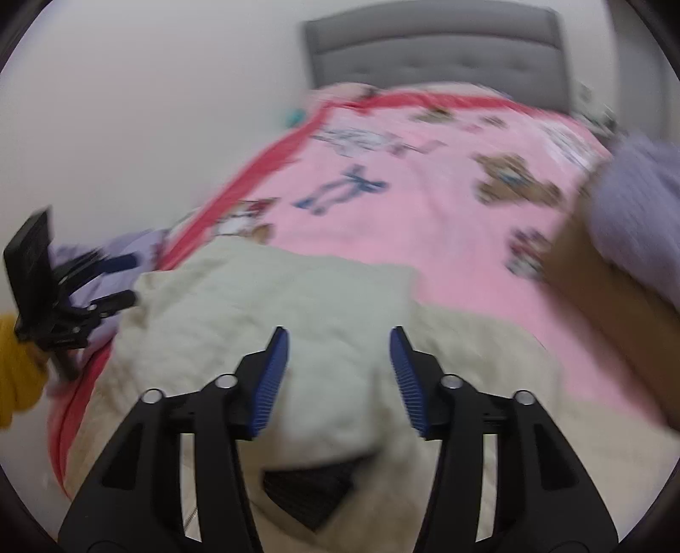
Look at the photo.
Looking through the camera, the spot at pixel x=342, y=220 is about 43.0 centimeters away.
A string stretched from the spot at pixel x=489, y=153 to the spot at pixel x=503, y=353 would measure 53.7 centimeters.
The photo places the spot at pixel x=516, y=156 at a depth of 47.1 centimeters.
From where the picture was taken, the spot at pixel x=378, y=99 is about 97.7 centimeters away.
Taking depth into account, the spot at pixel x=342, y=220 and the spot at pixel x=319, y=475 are 36.7 centimeters apart.
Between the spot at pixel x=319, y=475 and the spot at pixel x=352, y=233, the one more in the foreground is the spot at pixel x=319, y=475.
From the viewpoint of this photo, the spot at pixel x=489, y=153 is 50.2 centimeters away.
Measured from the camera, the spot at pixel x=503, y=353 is 16.5 centimeters away.
